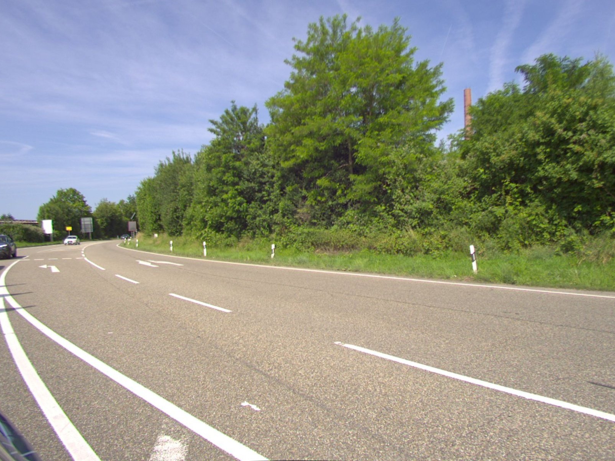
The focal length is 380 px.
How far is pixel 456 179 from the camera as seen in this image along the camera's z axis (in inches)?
629

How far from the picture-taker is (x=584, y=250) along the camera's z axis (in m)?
12.1

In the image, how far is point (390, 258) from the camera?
1589 centimetres

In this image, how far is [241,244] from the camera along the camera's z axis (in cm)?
2706

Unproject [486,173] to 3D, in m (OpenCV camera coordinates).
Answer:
(6.96, -2.17, 15.04)

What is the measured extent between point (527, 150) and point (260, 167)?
15387mm

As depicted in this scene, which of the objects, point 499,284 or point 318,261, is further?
point 318,261

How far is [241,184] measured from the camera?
26.1 m

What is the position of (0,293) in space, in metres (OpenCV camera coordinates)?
(-8.11, 1.62, 10.00)

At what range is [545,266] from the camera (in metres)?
11.7

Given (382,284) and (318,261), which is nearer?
(382,284)

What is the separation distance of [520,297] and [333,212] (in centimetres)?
1340

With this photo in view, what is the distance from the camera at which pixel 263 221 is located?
2499cm

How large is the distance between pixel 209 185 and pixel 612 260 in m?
25.5

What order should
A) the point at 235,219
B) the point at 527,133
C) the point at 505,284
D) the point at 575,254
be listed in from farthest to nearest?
the point at 235,219
the point at 527,133
the point at 575,254
the point at 505,284

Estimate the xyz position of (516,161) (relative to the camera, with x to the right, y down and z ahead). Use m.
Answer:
(7.69, -2.48, 14.28)

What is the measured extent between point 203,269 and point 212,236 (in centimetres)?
1306

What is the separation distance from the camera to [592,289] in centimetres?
930

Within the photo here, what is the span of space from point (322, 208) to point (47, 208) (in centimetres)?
7621

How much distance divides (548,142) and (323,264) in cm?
919

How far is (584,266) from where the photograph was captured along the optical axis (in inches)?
445

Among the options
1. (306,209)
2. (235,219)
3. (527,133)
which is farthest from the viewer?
(235,219)

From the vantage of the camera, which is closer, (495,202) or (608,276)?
(608,276)
